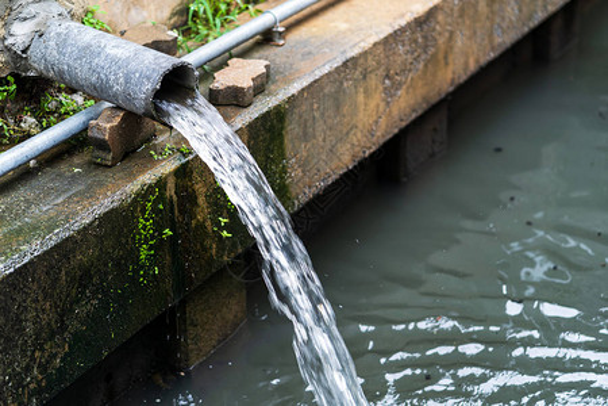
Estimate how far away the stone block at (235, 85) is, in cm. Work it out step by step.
Endpoints: (210, 84), (267, 84)
Real span ~ 23.3 cm
Span in pixels = 267 - 210 = 57 px
Focal length ~ 840 px
Depth = focal length * real span / span in pixels = 840 * 23.3 / 57 = 343.4 cm
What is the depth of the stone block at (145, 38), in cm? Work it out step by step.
Endpoints: (123, 32), (177, 51)
Real span ~ 25.0 cm
Span in pixels = sqrt((177 - 123)**2 + (51 - 32)**2) = 57 px
Depth = focal length * real span / span in pixels = 840 * 25.0 / 57 = 368.4 cm
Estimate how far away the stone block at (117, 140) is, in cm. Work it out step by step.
Endpoints: (94, 162), (151, 119)
Real span ~ 26.3 cm
Span in pixels = sqrt((151 - 94)**2 + (162 - 119)**2) = 71 px
Depth = focal length * real span / span in pixels = 840 * 26.3 / 71 = 311.2 cm
